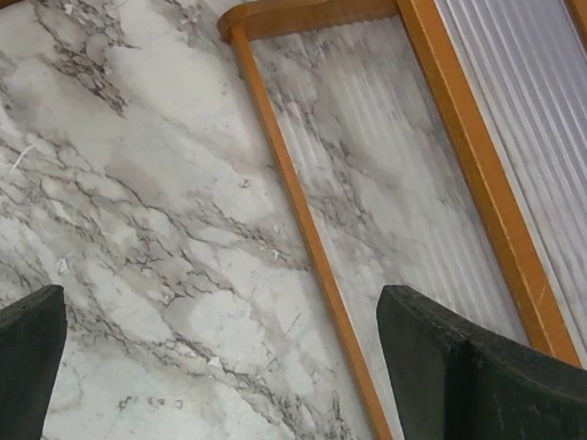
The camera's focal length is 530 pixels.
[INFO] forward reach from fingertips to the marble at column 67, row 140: 20 centimetres
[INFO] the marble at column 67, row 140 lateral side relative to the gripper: Left
